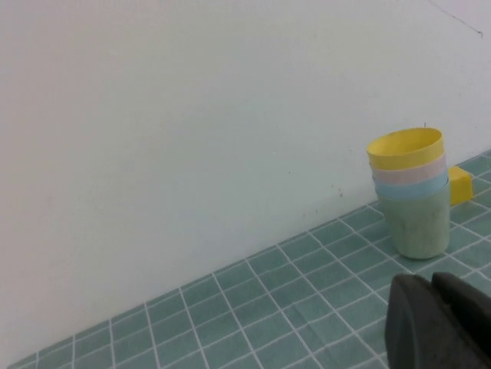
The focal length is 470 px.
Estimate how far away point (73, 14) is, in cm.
51.1
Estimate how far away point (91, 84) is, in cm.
53.8
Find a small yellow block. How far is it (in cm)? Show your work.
Pixel: (461, 180)
Edges: (459, 167), (462, 202)
Size in pixels = √((462 - 459)² + (202 - 167)²) = 35 px
True size ≈ 4.6 cm
Distance = focal length · true size / size in pixels = 470 · 4.6 / 35 = 61.8 cm
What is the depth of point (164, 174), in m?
0.60
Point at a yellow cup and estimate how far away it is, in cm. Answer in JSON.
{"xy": [400, 157], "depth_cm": 49.6}
